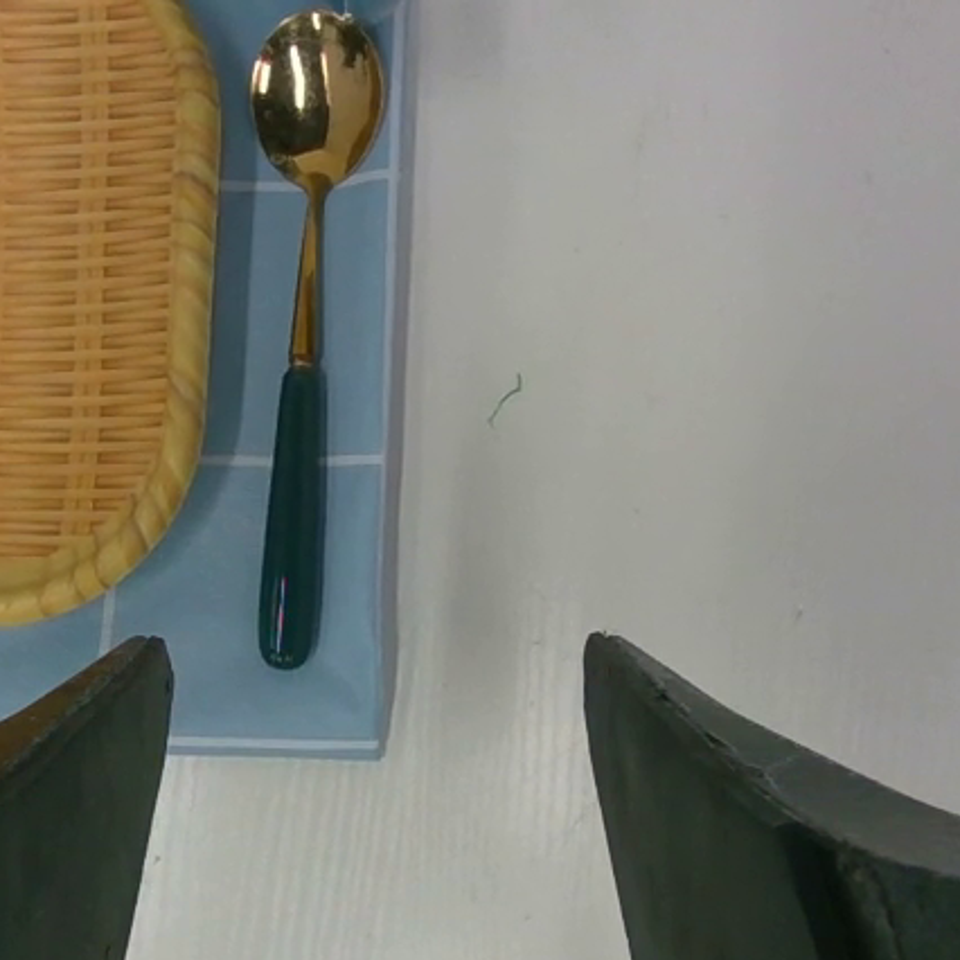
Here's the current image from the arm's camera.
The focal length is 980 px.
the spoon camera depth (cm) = 26.6
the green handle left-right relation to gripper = left
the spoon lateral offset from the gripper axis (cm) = left 1.6
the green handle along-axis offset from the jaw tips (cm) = 9.0
